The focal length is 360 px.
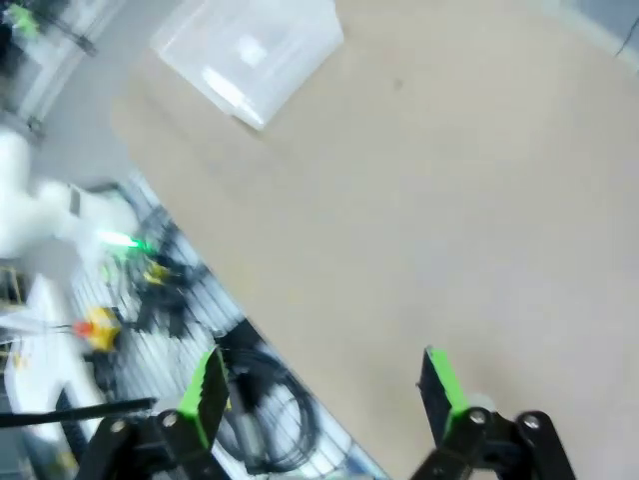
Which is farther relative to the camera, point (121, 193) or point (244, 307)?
point (121, 193)

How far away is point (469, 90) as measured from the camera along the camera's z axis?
15.33 inches

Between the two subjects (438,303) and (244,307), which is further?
(244,307)

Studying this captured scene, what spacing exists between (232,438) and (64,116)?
327.5 cm

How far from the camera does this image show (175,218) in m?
0.538

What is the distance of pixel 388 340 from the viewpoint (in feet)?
1.247

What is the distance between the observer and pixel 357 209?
16.57 inches

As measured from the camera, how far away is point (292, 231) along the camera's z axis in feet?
1.477

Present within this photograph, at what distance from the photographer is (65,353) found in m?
0.765

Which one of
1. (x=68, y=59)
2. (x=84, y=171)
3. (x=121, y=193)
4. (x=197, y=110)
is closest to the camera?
(x=197, y=110)

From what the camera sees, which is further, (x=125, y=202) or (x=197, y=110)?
(x=125, y=202)

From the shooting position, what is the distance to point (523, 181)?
350mm

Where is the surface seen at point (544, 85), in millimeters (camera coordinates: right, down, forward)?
(273, -205, 352)

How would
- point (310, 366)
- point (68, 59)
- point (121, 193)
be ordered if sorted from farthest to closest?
1. point (68, 59)
2. point (121, 193)
3. point (310, 366)

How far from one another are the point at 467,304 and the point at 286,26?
51.0 centimetres

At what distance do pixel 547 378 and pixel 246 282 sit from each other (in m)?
0.377

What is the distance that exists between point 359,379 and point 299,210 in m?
0.216

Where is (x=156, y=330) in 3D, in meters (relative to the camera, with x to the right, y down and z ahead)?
(-0.354, 0.166, 0.707)

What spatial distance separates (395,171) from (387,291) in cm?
13.9

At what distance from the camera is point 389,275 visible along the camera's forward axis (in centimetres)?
39.3

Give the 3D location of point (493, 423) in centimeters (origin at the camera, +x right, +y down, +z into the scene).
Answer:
(5.0, 4.9, 8.9)

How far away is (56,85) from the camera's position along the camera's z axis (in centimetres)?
266.6

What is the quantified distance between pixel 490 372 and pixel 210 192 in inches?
17.34
